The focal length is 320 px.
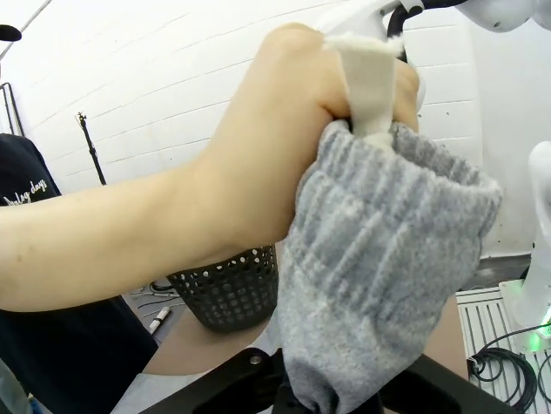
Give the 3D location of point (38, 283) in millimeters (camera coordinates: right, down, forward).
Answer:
(-154, 49, 160)

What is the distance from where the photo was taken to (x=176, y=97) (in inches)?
66.59

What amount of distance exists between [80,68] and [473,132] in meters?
2.44

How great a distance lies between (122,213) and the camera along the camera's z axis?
6.22 inches

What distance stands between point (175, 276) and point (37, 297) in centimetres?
34.4

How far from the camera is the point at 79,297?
0.17 metres

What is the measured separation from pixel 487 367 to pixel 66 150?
110.64 inches

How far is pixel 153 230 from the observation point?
159 mm

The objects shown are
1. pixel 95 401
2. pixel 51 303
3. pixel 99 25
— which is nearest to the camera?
pixel 51 303

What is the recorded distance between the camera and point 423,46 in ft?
4.10

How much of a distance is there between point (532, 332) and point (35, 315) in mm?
978

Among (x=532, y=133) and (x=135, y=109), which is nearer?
(x=532, y=133)

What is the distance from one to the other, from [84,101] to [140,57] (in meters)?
0.62

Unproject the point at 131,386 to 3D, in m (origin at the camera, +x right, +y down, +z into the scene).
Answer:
(-0.271, 0.337, 0.485)

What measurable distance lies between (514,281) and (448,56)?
1.11 metres

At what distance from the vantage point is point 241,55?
1.49 m

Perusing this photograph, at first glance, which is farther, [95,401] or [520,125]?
[520,125]

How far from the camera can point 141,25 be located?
4.955 ft

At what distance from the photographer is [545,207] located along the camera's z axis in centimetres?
43.5

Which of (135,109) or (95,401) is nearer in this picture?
(95,401)

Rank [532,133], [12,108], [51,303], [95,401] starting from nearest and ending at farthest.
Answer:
[51,303] → [95,401] → [532,133] → [12,108]

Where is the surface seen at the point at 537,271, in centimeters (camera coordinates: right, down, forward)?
(54.6, 13.2, 48.4)

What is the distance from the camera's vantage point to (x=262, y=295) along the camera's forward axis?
1.889 ft
